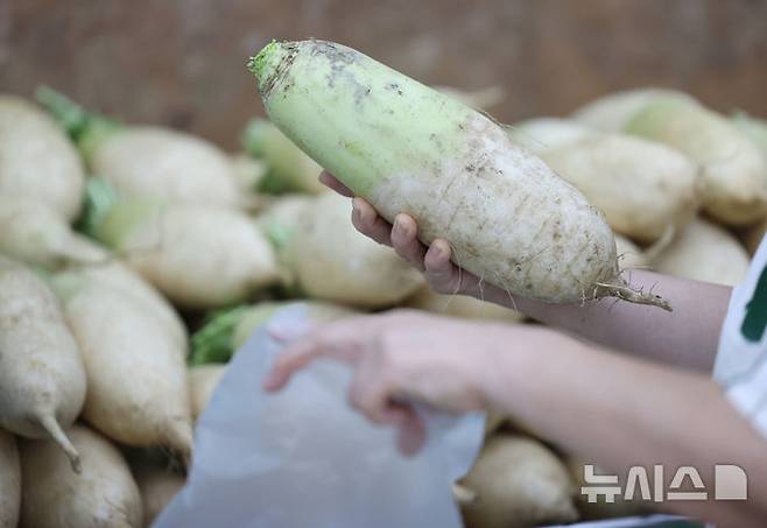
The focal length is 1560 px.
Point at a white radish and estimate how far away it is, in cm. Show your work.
Position in the image: (127, 366)
Opposite edges: (74, 273), (183, 459)
Apparent size = √((183 − 74)² + (459 − 273)²) = 216 px
Actual size ≈ 19.0 cm
Depth = focal length × actual size / apparent size = 1560 × 19.0 / 216 = 137.2 cm
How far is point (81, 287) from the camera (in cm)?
145.2
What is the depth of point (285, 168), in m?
1.806
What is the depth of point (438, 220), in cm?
112.9
